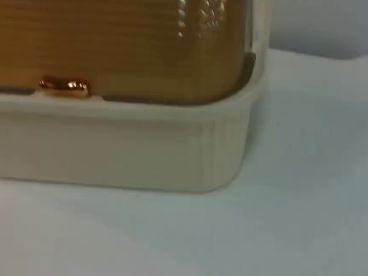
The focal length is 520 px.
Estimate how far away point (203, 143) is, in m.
0.478
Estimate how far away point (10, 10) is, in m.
0.422
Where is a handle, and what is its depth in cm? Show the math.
Pixel: (65, 86)
Opposite edges: (38, 84), (89, 90)
Size in pixels = sqrt((89 - 38)^2 + (90 - 84)^2) = 51 px
Actual size: about 4.1 cm
Depth = focal length * actual size / size in pixels = 520 * 4.1 / 51 = 41.8 cm
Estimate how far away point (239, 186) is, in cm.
56.4
